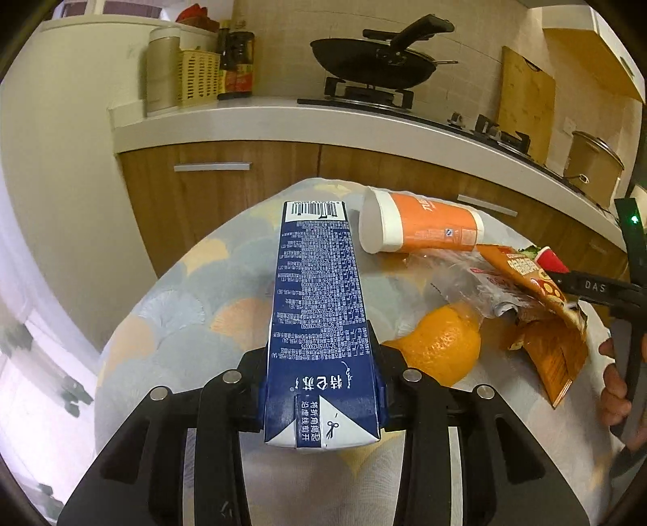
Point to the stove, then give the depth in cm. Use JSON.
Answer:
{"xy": [367, 96], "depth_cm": 47.8}

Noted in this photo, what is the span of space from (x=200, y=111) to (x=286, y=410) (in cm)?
38.8

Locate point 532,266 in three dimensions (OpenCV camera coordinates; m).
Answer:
(0.166, -0.001, 0.145)

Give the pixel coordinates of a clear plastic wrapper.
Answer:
[469,283]

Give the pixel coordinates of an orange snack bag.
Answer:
(542, 323)

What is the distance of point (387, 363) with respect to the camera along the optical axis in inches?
3.34

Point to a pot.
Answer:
[595, 161]

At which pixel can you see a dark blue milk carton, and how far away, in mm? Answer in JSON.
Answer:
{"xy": [319, 307], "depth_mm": 96}

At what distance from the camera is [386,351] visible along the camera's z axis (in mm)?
91

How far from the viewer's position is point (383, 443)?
0.359 ft

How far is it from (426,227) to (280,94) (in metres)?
0.810

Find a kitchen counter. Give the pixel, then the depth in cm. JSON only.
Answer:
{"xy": [282, 121], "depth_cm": 29.5}

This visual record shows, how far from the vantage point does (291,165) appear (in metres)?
0.349

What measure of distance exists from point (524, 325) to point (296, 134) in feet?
1.136

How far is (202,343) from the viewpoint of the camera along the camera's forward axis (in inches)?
5.59

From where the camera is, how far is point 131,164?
334 millimetres

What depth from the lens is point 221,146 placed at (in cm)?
32.5

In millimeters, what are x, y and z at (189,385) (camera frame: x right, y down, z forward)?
(-80, 69, 120)

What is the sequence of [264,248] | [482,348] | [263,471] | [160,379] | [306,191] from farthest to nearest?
[306,191]
[264,248]
[482,348]
[160,379]
[263,471]

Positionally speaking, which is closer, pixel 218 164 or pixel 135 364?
pixel 135 364

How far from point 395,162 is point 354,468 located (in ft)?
1.190

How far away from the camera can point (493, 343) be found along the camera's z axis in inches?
6.36

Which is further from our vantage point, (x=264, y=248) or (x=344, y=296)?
(x=264, y=248)
